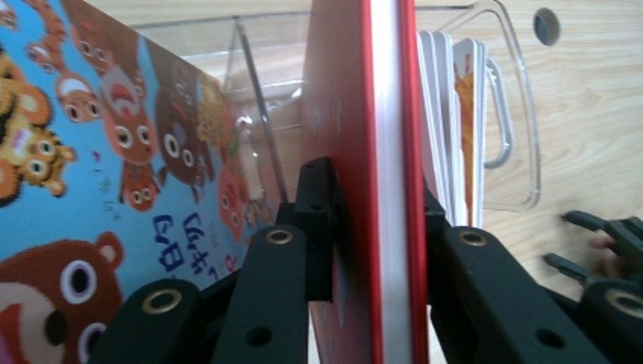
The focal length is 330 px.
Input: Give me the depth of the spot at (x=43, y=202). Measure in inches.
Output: I'd say 3.3 inches.
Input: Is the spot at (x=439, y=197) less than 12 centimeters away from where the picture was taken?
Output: no
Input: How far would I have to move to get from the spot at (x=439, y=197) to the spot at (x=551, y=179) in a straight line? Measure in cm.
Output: Around 32.2 centimeters, point to point.
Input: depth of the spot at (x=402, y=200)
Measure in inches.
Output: Roughly 2.8 inches.
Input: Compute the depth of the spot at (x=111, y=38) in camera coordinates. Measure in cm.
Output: Approximately 12.7 centimeters.
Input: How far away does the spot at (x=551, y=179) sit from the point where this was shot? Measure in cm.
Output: I'd say 42.1 centimeters.
